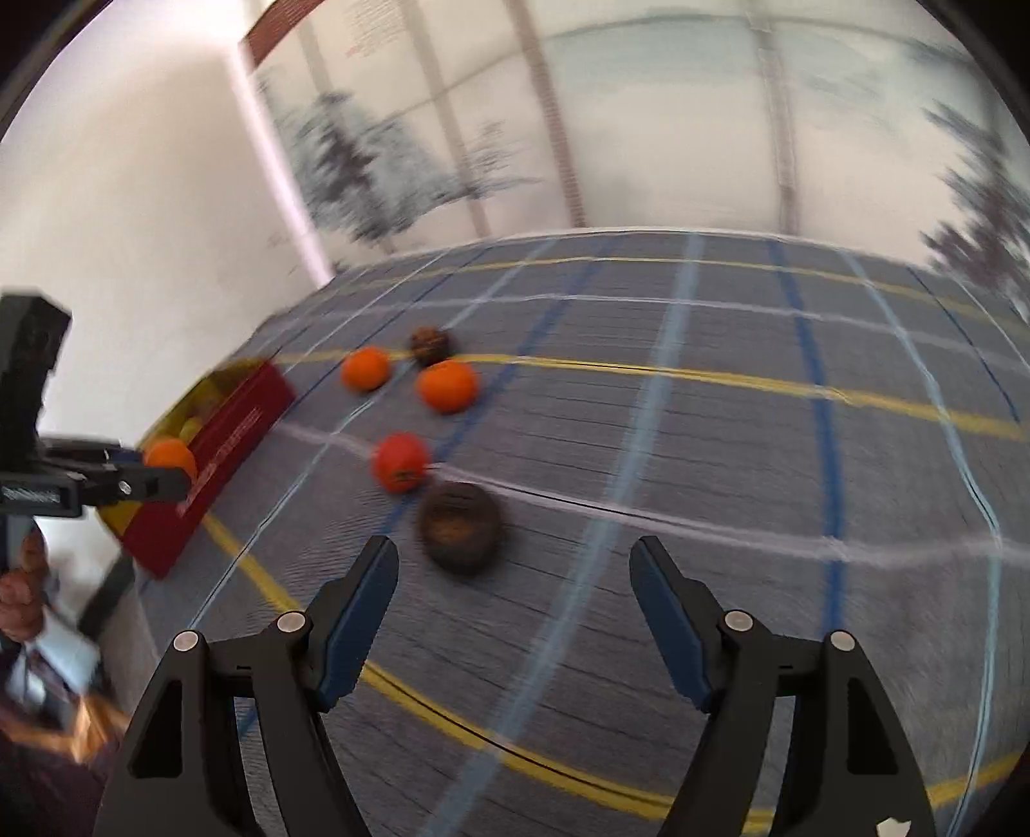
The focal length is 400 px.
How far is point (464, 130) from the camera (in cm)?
93.1
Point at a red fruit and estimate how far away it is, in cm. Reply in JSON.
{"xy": [400, 462], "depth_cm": 19.6}
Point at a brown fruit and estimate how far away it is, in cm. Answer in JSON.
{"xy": [460, 528], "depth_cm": 15.5}
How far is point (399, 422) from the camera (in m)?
0.27
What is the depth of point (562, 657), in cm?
12.6
